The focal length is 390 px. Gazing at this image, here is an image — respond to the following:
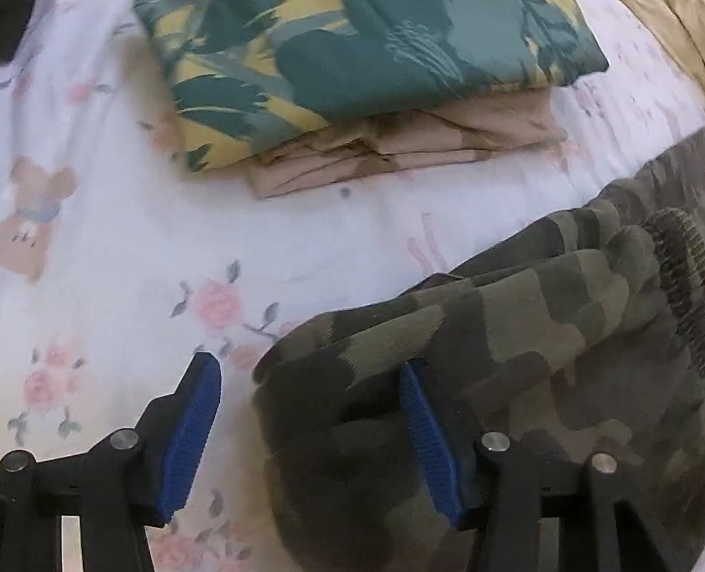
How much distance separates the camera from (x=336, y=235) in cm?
18.8

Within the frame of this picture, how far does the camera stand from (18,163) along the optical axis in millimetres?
138

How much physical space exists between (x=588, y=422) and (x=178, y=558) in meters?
0.179

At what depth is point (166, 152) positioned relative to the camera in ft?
0.554

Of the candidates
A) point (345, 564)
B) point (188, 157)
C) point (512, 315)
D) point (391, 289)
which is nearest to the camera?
point (345, 564)

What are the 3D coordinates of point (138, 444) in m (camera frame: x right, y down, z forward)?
(-0.048, 0.037, 0.075)

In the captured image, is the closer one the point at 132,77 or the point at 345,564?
the point at 345,564

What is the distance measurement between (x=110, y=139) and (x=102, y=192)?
30 mm

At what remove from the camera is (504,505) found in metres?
0.059

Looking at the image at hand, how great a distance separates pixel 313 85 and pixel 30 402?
0.635ft

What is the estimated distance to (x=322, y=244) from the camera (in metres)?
0.184

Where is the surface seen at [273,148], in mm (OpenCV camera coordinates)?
(-36, -65, 173)

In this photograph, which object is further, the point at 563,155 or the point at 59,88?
the point at 563,155

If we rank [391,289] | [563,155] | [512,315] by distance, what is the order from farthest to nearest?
[563,155] → [391,289] → [512,315]

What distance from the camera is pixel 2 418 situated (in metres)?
0.115

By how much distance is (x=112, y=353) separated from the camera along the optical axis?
14.3 centimetres

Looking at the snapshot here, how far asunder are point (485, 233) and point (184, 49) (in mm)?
185

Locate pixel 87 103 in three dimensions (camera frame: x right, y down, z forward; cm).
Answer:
(-14.0, -9.8, 15.8)

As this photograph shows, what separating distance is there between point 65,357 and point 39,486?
98 mm

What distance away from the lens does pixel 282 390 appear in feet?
0.411

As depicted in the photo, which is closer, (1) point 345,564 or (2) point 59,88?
(1) point 345,564

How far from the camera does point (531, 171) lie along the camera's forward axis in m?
0.236

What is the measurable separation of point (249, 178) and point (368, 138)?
6.5cm
